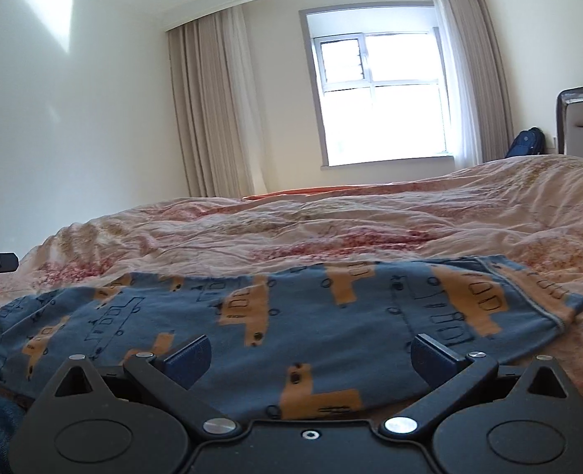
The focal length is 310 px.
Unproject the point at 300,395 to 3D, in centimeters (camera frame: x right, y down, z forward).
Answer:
(0.4, 8.8, 15.7)

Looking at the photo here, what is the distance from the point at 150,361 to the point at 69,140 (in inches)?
82.96

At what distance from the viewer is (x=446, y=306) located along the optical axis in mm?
194

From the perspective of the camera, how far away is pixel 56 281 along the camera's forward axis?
1.530ft

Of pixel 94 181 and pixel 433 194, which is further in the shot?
pixel 94 181

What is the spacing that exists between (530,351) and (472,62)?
3.064 meters

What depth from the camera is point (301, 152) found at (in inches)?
113.08

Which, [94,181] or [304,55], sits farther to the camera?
[304,55]

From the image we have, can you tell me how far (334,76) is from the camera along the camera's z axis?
3.244 m

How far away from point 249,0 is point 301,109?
1274mm

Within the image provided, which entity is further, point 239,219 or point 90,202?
point 90,202

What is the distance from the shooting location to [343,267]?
0.266 meters

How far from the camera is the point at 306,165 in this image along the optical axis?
289.4cm

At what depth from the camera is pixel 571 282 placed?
18.0 centimetres

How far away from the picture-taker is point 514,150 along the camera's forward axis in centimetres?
197.9

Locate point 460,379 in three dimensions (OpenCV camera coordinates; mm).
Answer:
(45, 38, 68)

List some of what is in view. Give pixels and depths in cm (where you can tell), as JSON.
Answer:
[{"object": "pale floral bedspread", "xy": [390, 225], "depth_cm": 44.9}, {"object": "curtained window", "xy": [382, 97]}, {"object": "pants", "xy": [307, 320], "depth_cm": 21.6}]

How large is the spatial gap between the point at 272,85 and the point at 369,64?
1.264 m
